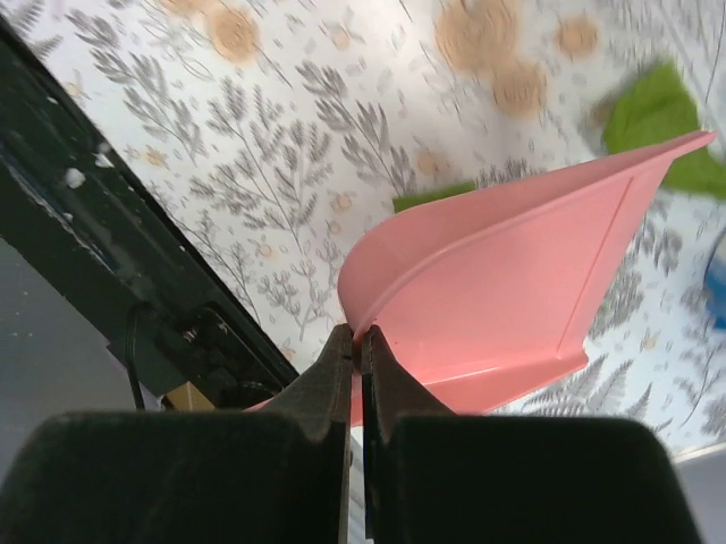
From the camera's point of view, which is nearer: point column 401, row 31 or point column 438, row 195? -> Comparing point column 401, row 31 with point column 438, row 195, the nearer to the camera is point column 401, row 31.
What's the camera's distance to point column 674, row 210? -> The distance from the camera to point column 674, row 210 is 282 millimetres.
What's the length of the vector from point column 281, row 186 to point column 401, row 31? -> The distance from point column 281, row 186 to point column 401, row 31 is 120 millimetres.
Estimate how far from the lens point column 64, row 394 is. -> Point column 64, row 394 appears at a camera distance of 415 millimetres.
how about point column 707, row 513, is it farther than 200 millimetres from the camera
Return a boolean. -> True
Could you figure out which of point column 281, row 186 and point column 440, row 478 is farther away? -> Between point column 281, row 186 and point column 440, row 478, the greater distance from the camera belongs to point column 281, row 186.
So how far is point column 64, row 394 from point column 707, row 513? -> The real-world distance between point column 64, row 394 and point column 707, row 513 is approximately 597 millimetres.
